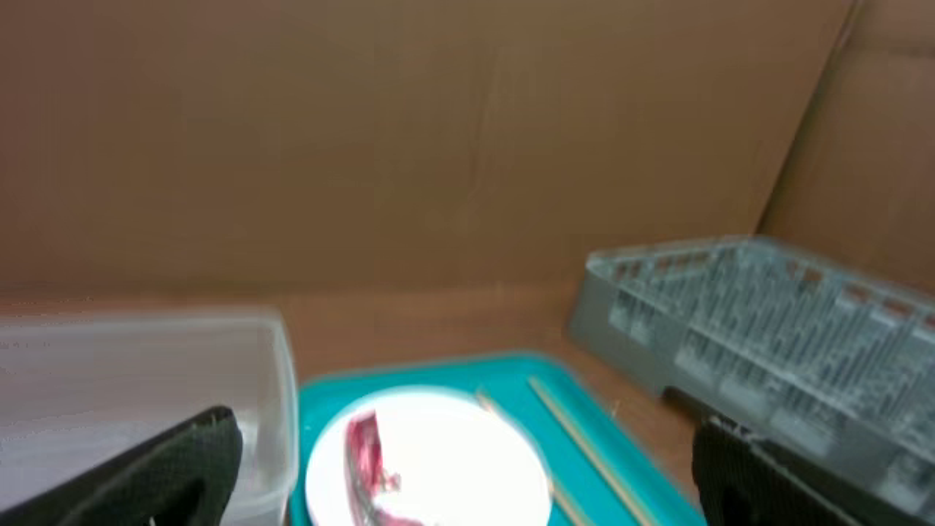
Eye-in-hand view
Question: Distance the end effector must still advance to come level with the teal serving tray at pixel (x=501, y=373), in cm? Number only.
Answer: 35.2

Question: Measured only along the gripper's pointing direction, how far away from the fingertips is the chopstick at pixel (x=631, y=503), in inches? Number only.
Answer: 7.7

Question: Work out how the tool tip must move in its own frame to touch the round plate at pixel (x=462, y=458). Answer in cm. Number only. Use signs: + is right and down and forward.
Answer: -0.4, 25.3, 21.9

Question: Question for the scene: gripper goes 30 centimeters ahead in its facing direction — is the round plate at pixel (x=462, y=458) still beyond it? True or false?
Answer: false

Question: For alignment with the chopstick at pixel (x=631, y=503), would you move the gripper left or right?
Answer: right

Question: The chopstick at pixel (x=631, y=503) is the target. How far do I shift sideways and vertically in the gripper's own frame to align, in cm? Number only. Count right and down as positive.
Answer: 13.7, 27.8

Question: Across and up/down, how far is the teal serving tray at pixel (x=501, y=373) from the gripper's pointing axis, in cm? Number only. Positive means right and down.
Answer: 3.8, 26.9

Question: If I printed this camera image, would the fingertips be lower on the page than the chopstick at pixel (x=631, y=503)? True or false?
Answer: false

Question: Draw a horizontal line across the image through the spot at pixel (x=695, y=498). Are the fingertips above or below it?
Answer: above

